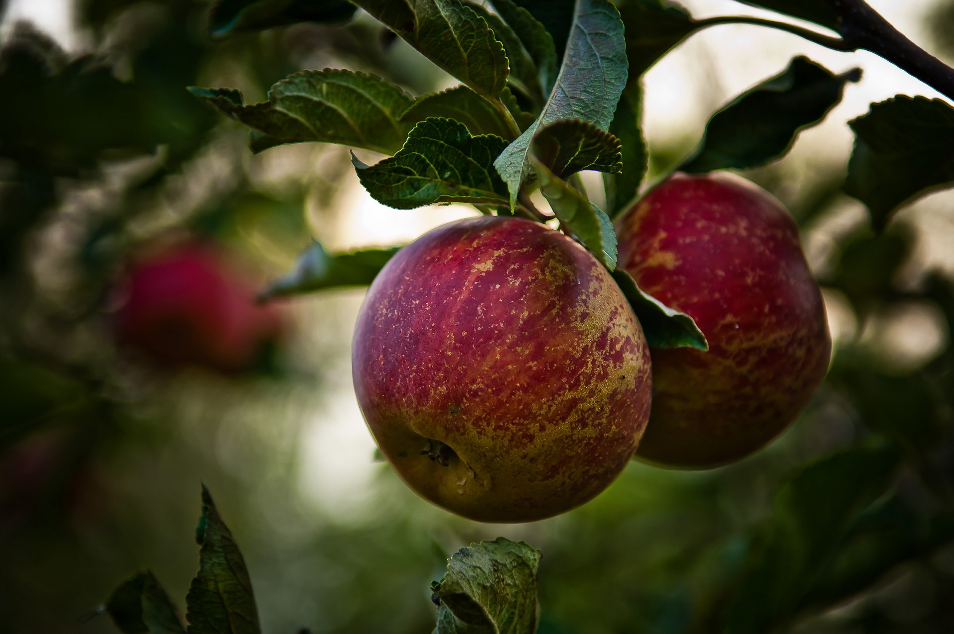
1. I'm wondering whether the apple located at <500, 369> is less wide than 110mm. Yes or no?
Yes.
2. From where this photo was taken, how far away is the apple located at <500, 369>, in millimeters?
About 243mm.
